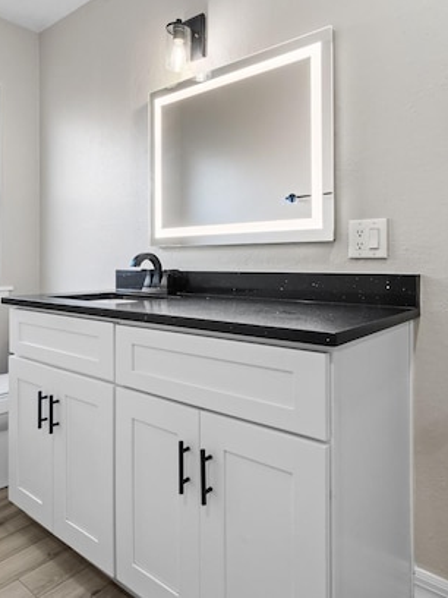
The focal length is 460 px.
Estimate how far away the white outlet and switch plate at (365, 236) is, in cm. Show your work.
Endpoints: (368, 218), (368, 259)
Physical size ≈ 12.8 cm
Size in pixels = 259 - 218 = 41 px
Distance from the camera = focal length · physical size / size in pixels = 460 · 12.8 / 41 = 143.6 cm
